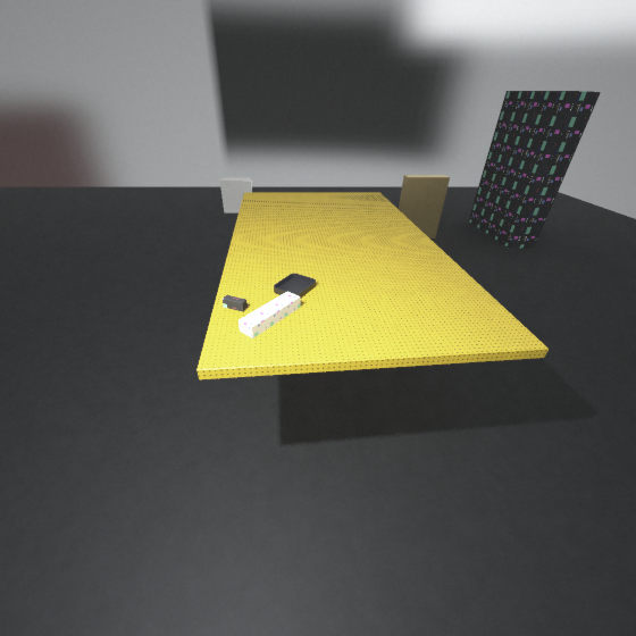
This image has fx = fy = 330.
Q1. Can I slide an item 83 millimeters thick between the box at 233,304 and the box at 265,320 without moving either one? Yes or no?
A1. no

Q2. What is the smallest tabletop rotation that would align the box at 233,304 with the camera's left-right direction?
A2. 20 deg

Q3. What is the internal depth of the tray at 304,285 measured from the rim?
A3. 14 millimeters

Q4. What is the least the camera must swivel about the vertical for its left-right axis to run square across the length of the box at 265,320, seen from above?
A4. 36 deg

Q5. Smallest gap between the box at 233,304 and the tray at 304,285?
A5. 101 millimeters

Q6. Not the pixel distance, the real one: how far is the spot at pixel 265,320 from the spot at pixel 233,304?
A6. 126 millimeters

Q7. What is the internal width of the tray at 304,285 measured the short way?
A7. 79 millimeters

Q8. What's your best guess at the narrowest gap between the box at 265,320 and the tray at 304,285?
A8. 17 millimeters

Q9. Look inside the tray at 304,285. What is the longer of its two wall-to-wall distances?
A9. 99 millimeters

